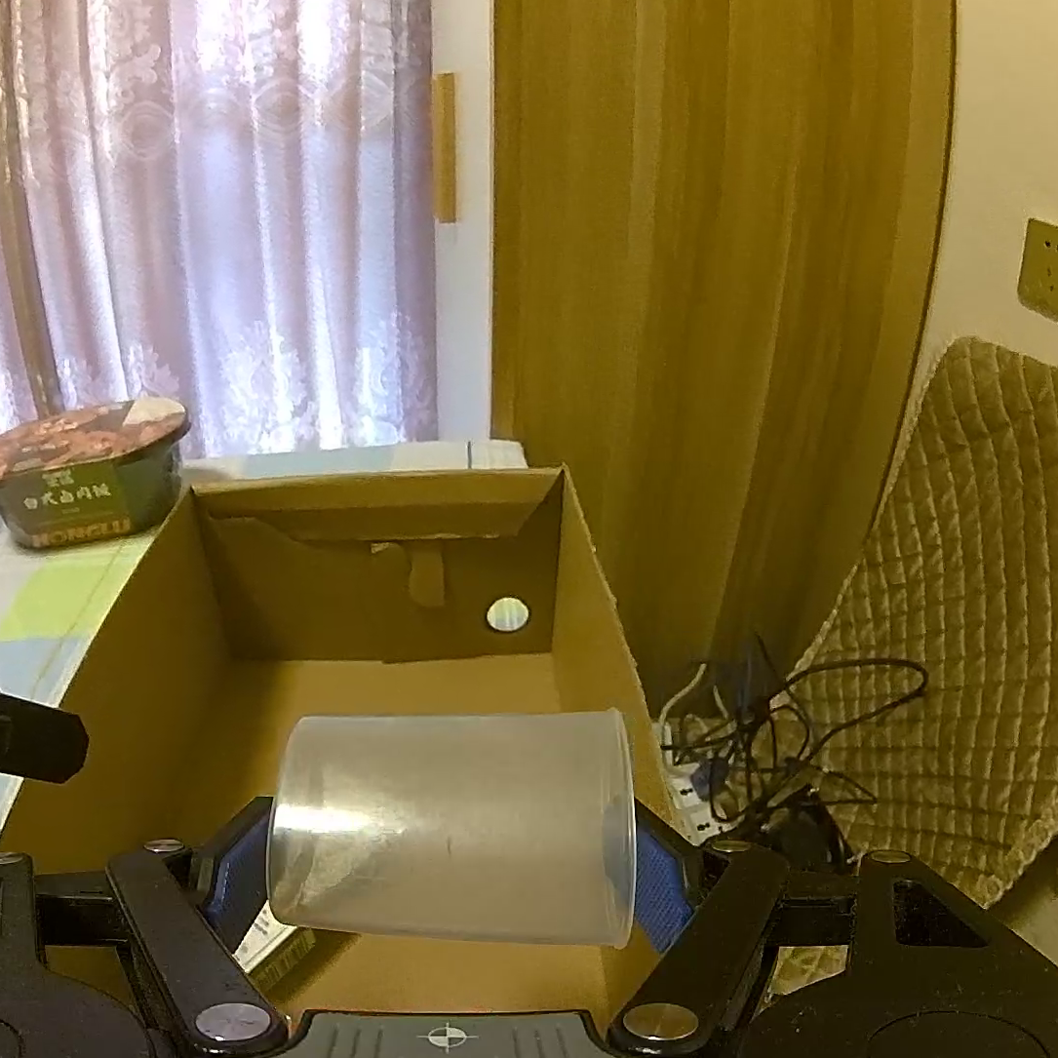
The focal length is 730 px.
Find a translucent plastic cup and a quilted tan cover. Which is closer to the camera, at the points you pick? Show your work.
Translucent plastic cup: at (445, 826), depth ≈ 12.5 cm
Quilted tan cover: at (1045, 558), depth ≈ 46.6 cm
Comparison: 12.5 < 46.6
Answer: translucent plastic cup
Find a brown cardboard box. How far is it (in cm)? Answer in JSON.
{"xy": [277, 602], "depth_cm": 43.8}
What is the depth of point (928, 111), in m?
0.493
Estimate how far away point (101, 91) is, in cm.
104.0
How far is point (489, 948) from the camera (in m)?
0.311
